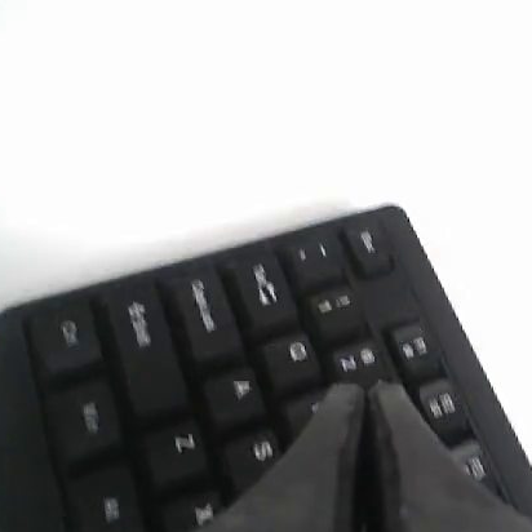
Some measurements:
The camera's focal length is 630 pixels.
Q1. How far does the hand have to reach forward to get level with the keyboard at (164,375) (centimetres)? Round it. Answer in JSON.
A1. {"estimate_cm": 6}

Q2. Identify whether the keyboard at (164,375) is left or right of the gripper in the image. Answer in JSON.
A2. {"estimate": "left"}

